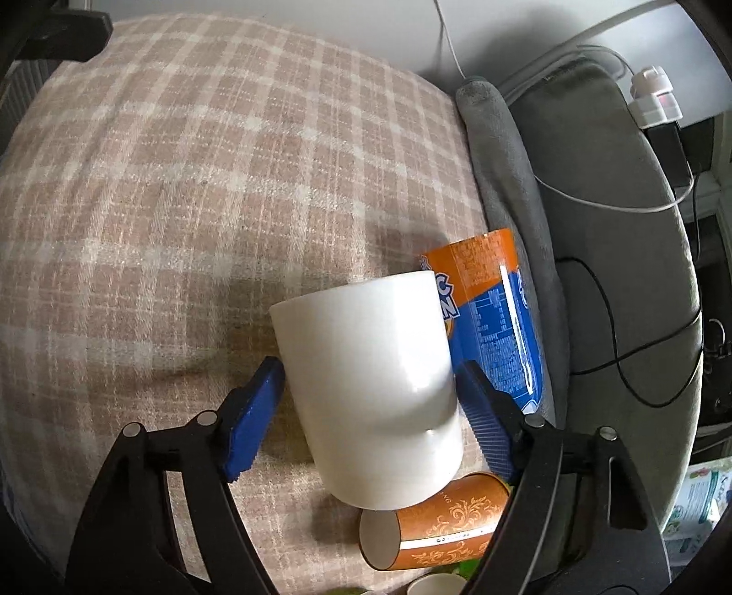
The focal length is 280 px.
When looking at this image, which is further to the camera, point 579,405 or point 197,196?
point 579,405

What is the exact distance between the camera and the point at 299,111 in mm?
155

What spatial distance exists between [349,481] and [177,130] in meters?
0.186

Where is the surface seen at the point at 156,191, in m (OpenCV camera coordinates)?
(-0.104, -0.048, 0.104)

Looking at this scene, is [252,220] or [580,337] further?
[580,337]

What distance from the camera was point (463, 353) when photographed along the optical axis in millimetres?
136

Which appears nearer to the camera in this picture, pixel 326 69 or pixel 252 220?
pixel 252 220

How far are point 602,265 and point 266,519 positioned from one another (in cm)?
30.3

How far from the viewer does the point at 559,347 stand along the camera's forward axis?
19.7 cm

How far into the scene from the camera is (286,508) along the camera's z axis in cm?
11.3

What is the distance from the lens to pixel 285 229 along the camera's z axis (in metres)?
0.140

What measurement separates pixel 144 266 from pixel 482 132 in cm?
29.0

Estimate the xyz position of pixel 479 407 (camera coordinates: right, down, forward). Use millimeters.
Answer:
(37, 39, 83)

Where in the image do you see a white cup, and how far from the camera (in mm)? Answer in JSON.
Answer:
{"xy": [375, 385], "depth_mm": 78}

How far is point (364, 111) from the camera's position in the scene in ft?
0.612

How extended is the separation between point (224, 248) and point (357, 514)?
17.0cm

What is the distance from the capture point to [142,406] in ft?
0.290

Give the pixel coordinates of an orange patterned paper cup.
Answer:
[435, 527]

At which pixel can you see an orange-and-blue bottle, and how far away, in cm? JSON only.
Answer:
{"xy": [494, 311], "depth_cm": 13.0}

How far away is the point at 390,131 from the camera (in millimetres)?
197
